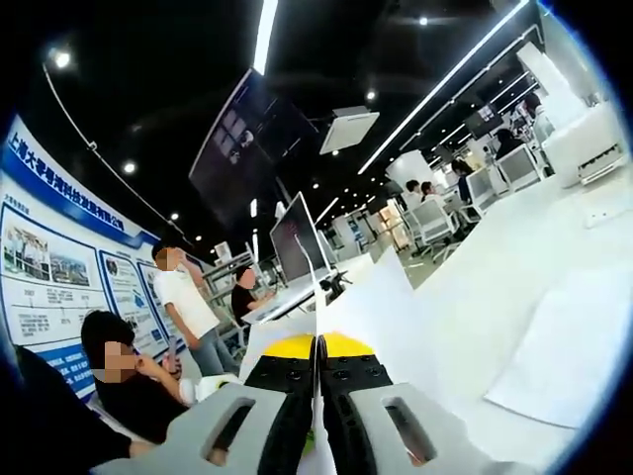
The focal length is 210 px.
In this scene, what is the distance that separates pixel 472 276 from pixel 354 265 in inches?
61.70

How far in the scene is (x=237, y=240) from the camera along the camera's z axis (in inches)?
213.67

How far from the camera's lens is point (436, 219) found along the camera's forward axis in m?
2.402

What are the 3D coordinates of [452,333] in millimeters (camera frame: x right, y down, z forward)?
(199, 137, 237)

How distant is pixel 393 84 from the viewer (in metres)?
2.593

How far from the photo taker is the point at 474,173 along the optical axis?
73.20 inches

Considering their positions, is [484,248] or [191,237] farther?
[191,237]

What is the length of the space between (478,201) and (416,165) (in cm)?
385.7

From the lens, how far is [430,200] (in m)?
2.382

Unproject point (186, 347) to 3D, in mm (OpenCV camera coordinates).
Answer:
(-1684, 1385, 2043)

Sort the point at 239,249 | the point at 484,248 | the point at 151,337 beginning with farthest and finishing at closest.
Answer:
the point at 239,249
the point at 151,337
the point at 484,248

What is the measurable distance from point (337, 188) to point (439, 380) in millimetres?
5326

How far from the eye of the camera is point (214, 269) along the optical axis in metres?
4.399

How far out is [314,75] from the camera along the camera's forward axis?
6.609ft

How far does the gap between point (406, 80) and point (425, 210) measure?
7.655 feet

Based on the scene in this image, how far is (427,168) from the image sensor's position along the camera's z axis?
5.232 m

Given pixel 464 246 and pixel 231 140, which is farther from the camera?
pixel 231 140
